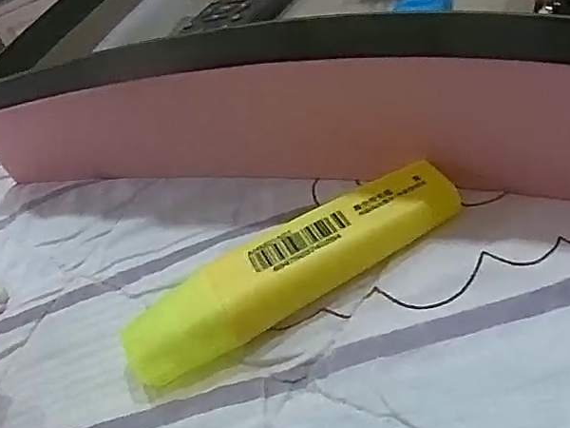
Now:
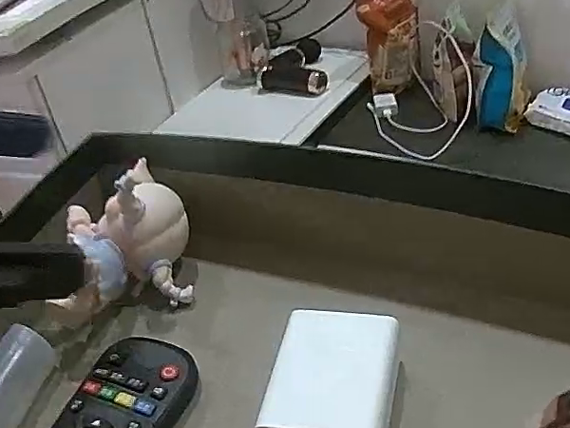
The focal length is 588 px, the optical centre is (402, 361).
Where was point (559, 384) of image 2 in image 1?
out of view
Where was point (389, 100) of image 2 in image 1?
out of view
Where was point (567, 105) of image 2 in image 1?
out of view
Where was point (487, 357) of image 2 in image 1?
out of view
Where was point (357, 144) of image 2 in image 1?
hidden
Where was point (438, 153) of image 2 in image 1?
out of view
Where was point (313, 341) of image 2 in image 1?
out of view
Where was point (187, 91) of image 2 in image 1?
out of view
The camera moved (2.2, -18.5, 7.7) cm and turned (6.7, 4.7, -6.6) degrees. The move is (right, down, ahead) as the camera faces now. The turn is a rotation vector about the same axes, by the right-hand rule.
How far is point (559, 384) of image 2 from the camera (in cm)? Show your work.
Match in image 1: out of view, so can't triangulate
Estimated depth ≈ 20.8 cm
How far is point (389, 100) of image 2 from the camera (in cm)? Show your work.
Match in image 1: out of view, so can't triangulate
Estimated depth ≈ 93.3 cm
